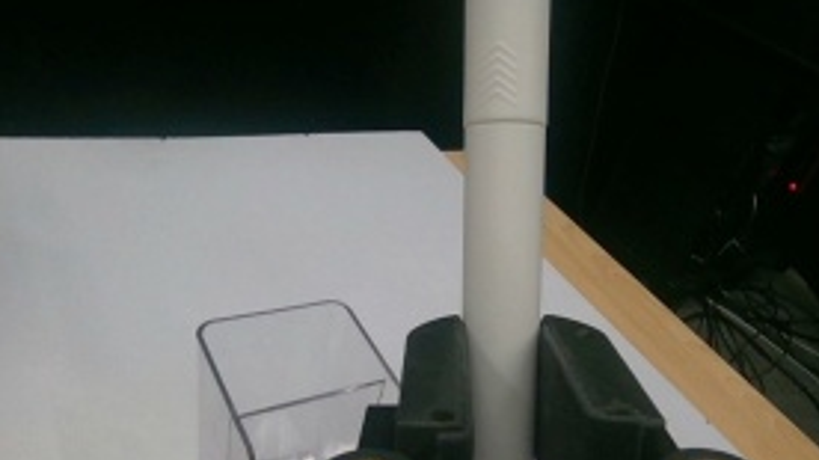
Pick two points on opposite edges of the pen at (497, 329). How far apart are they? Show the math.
True span ≈ 1.0 cm
Edge pixels: (467, 329), (535, 329)
Span in pixels = 535 − 467 = 68 px
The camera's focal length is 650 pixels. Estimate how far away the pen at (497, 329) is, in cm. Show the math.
Distance from the camera = focal length × true span ÷ span in pixels = 650 × 1.0 ÷ 68 = 9.6 cm
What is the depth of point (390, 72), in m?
0.710
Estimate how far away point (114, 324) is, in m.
0.364
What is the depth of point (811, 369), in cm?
190.8
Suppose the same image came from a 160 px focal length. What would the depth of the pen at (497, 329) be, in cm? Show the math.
Distance from the camera = focal length × true span ÷ span in pixels = 160 × 1.0 ÷ 68 = 2.4 cm
